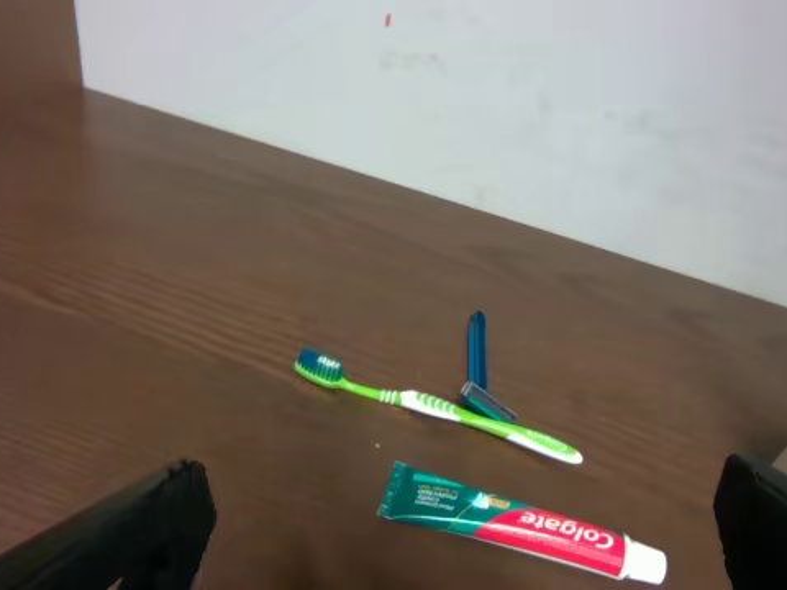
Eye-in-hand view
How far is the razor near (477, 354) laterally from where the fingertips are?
1.9 cm to the right.
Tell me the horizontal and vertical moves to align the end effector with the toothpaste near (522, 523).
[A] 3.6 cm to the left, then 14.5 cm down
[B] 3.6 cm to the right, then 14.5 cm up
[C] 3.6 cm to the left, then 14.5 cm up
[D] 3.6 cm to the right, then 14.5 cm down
D
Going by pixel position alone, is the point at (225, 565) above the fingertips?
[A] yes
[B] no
B
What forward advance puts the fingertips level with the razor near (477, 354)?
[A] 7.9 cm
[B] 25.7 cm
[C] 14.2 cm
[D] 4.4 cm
B
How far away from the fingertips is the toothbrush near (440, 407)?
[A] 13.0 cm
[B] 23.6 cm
B
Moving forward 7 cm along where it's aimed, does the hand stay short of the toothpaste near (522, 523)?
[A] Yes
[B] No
A
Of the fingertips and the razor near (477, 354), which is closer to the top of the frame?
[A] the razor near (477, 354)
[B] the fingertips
A
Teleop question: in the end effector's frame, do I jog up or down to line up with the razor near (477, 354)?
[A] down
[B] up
A
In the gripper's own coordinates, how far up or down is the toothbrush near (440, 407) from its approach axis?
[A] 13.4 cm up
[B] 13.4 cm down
B
